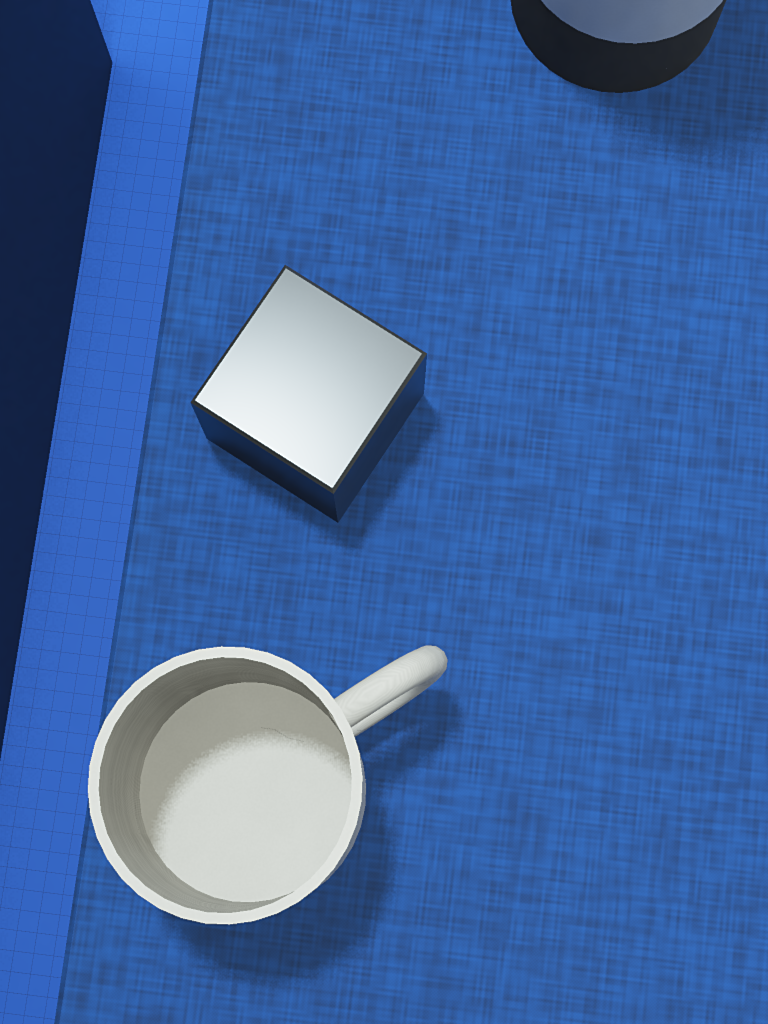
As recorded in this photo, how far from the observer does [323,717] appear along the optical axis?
581 mm

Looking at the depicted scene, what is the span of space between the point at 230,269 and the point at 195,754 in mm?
169

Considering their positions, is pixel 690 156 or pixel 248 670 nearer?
pixel 248 670

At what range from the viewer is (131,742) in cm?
53.9

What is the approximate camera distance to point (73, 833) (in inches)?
59.28

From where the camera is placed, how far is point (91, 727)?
1.52 m

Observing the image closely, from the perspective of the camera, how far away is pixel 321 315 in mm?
554

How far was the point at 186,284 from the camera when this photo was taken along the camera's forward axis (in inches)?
24.10

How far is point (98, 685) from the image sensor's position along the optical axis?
1529 mm

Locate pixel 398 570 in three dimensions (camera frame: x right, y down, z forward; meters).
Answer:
(0.005, 0.020, 0.594)

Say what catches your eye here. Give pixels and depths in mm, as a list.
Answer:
- cube [311,393]: 549 mm

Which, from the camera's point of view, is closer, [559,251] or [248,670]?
[248,670]

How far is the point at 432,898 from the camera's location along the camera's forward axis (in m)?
0.57

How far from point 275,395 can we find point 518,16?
17.7 centimetres

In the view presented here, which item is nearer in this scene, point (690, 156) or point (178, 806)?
point (178, 806)

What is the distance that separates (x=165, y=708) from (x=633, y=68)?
270 mm

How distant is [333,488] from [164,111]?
1157 millimetres

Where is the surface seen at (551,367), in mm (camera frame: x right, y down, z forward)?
(58, -50, 607)
